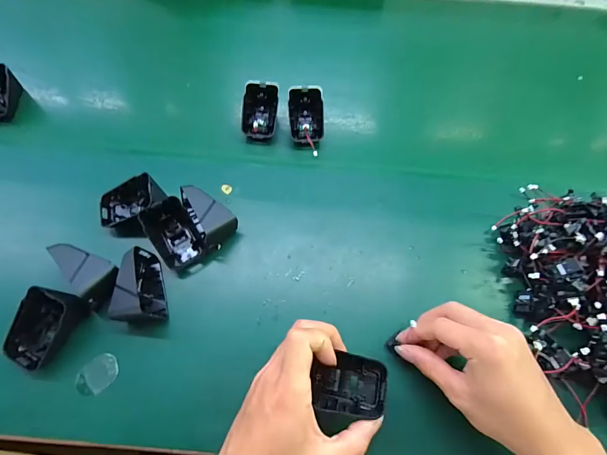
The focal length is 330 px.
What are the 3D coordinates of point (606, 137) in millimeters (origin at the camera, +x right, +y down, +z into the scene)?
(871, -259, 962)

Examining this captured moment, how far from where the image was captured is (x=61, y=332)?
0.299m

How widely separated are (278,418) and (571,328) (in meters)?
0.286

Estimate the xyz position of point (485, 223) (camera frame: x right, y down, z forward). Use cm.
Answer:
(20.9, -0.5, 38.4)

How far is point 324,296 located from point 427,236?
13.5 centimetres

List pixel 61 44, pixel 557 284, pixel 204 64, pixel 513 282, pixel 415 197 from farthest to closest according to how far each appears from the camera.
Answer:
1. pixel 204 64
2. pixel 61 44
3. pixel 415 197
4. pixel 513 282
5. pixel 557 284

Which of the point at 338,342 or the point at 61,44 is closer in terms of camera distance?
the point at 338,342

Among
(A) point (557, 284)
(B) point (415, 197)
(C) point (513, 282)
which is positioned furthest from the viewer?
(B) point (415, 197)

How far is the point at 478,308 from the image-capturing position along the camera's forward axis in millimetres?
346

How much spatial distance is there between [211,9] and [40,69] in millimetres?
380

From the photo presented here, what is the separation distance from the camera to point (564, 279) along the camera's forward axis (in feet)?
1.027

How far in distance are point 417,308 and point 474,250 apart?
9.8 centimetres

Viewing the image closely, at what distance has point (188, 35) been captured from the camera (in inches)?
30.91

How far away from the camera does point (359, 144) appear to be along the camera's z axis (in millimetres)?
432

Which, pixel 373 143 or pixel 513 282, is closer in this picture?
pixel 513 282

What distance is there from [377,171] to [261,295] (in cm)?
21.1

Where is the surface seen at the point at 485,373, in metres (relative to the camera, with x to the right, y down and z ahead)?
(0.134, 0.108, 0.246)

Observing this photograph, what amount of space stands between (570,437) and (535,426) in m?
0.023

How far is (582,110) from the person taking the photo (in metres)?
0.953

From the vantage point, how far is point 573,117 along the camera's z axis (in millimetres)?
974

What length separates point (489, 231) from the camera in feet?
1.236

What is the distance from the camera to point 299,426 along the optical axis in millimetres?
227

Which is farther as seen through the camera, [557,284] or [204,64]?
[204,64]
